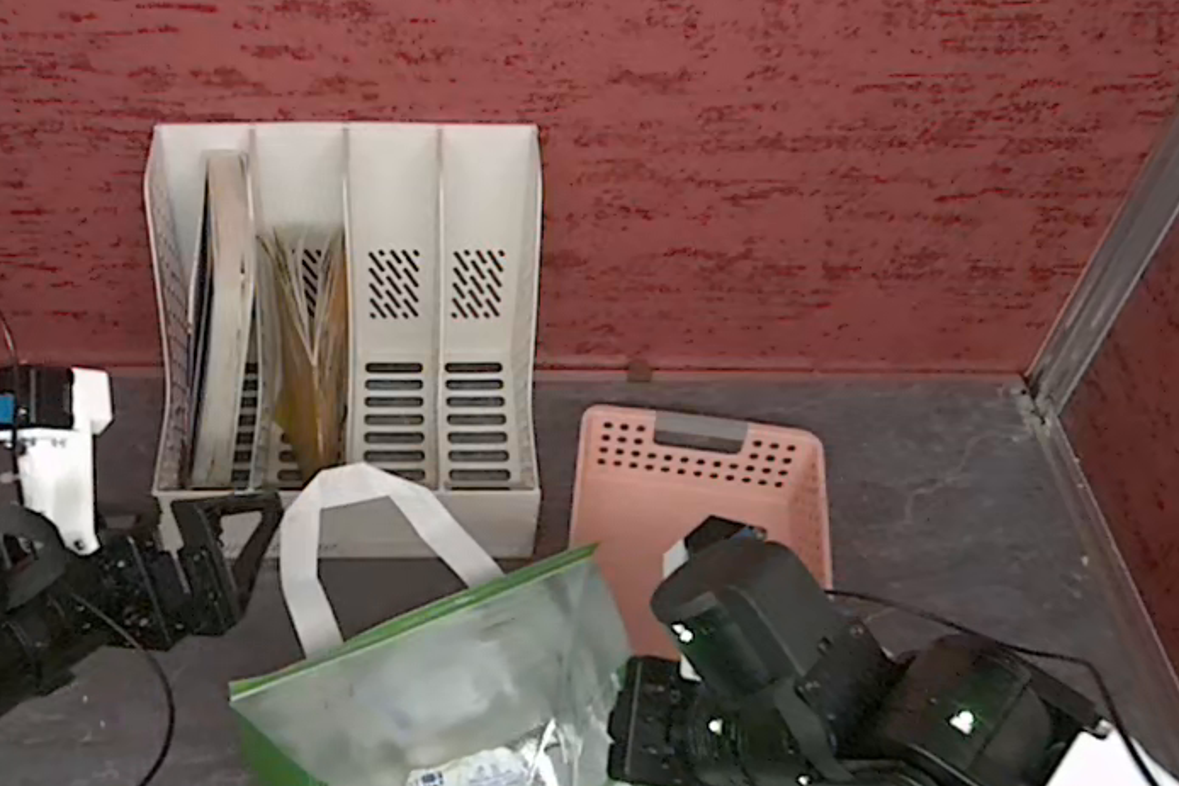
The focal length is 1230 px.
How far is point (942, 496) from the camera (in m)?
1.148
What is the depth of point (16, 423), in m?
0.569
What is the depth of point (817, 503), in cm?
103.5
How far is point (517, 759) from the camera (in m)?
0.927
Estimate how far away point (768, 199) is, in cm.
111.3
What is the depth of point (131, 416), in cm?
120.4
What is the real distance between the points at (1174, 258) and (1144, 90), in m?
0.157
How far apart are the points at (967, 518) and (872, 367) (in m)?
0.204
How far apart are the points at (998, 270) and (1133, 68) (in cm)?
21.6
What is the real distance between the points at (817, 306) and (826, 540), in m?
0.304
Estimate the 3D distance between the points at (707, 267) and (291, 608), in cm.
60.6
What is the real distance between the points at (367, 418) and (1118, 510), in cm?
72.2
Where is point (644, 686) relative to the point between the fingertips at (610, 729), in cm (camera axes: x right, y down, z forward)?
0.1, -4.1, -10.0
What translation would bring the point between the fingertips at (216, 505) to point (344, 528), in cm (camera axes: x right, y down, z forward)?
6.6, 1.6, 9.2
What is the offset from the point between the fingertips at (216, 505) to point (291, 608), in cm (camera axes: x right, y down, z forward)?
3.3, 6.6, 8.7
